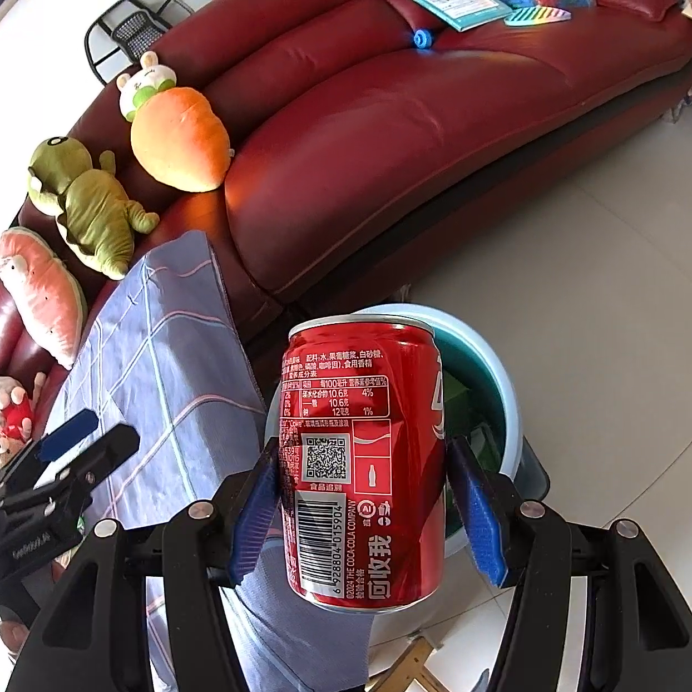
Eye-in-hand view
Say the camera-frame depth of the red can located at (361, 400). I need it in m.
~0.091 meters.
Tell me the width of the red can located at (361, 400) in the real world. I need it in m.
~0.050 meters.
